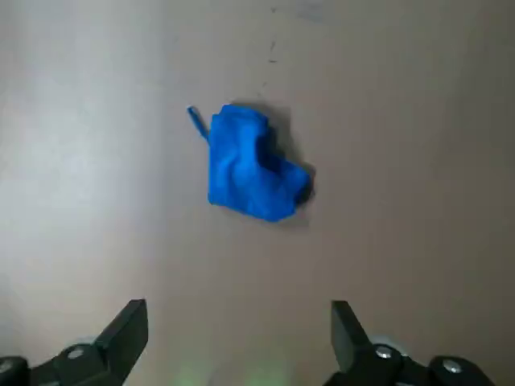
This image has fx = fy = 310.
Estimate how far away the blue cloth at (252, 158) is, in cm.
39.9
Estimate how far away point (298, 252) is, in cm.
46.6
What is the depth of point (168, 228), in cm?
46.6
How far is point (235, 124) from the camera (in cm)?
37.4
